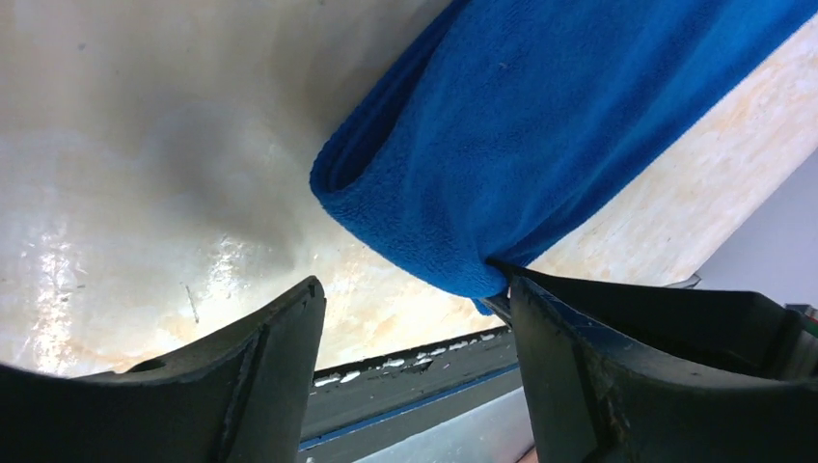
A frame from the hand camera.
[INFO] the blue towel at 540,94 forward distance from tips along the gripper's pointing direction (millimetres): 56
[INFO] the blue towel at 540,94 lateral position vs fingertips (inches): right 2
